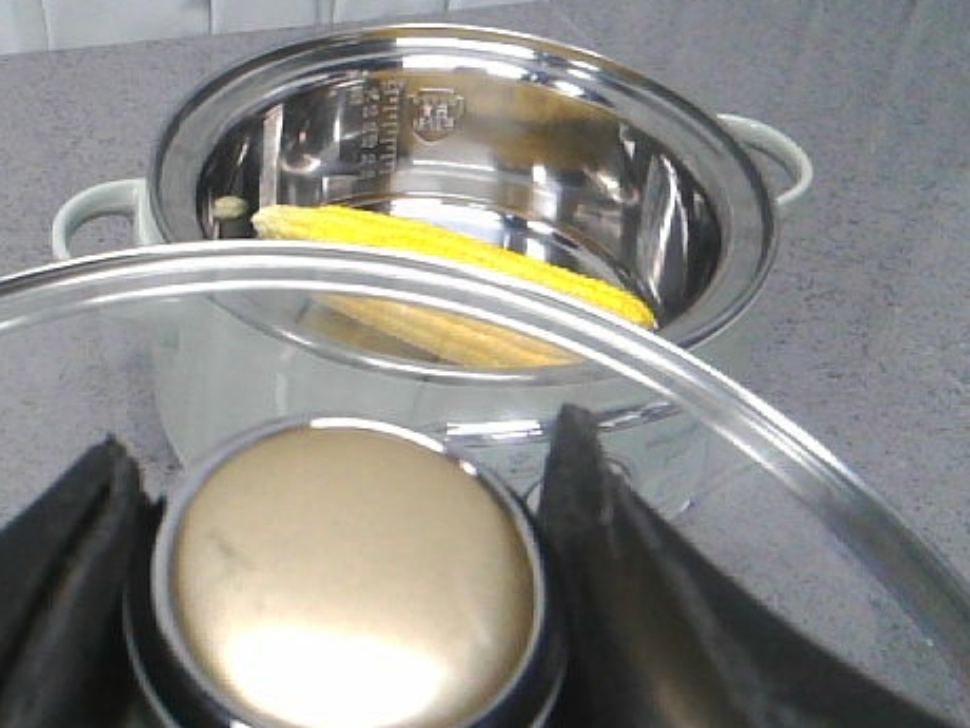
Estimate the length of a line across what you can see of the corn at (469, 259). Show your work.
Physical size ≈ 16.8 cm
Edge pixels: (259, 210), (637, 298)
Size in the image = sqrt((637 - 259)^2 + (298 - 210)^2) = 388 px
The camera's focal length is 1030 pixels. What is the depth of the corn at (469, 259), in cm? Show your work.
Distance = focal length * physical size / size in the image = 1030 * 16.8 / 388 = 44.6 cm
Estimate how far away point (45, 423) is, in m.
0.433
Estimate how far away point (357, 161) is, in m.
0.498
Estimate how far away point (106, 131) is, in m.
0.653
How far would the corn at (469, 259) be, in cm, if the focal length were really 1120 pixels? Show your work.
Distance = focal length * physical size / size in the image = 1120 * 16.8 / 388 = 48.5 cm
